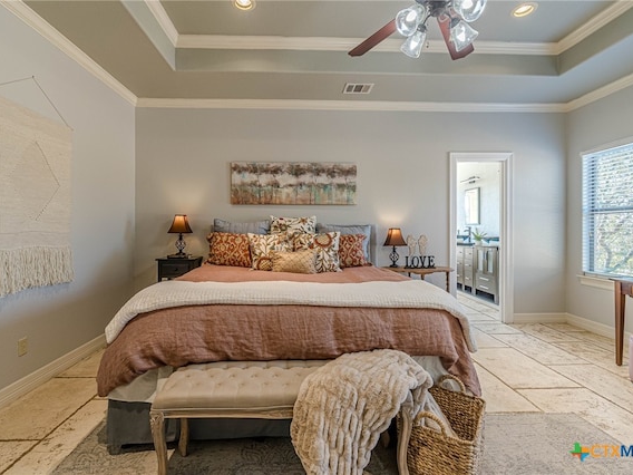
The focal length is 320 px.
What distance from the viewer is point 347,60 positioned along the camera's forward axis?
3171 mm

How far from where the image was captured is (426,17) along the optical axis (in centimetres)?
197

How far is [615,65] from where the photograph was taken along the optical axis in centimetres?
306

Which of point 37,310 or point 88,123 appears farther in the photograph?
point 88,123

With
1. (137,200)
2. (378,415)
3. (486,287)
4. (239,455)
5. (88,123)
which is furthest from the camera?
(486,287)

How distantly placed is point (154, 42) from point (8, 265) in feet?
6.55

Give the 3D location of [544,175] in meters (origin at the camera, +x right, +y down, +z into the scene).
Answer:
(2.82, -0.77, 4.09)

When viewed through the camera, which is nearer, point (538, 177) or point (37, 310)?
point (37, 310)

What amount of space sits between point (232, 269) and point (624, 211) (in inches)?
156

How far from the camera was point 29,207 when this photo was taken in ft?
7.33

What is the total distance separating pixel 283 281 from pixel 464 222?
555 cm

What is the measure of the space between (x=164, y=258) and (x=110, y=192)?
3.06ft

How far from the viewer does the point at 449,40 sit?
2.23m

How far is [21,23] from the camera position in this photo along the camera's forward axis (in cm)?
220

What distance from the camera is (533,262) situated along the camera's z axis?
13.5ft

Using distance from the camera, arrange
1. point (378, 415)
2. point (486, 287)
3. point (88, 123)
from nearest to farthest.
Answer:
point (378, 415)
point (88, 123)
point (486, 287)

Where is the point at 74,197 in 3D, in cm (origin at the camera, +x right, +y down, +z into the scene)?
(-208, -34, 273)

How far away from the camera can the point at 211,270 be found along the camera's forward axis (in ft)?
9.19

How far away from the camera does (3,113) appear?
2.05m

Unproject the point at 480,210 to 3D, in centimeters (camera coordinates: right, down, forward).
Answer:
(309, -51, 618)

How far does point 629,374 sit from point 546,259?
71.1 inches

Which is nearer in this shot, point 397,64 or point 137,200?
point 397,64

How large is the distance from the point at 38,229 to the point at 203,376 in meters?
1.87
